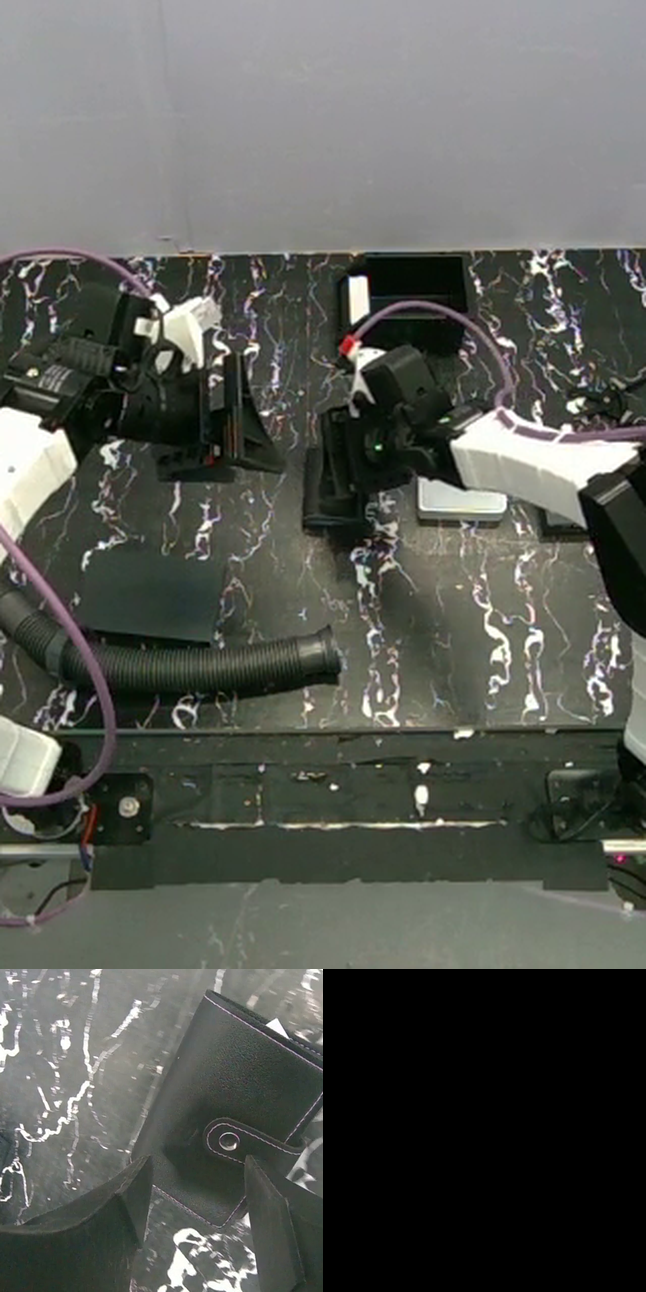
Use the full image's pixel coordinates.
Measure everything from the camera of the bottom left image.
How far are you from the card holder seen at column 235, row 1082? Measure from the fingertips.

roughly 1.6 in

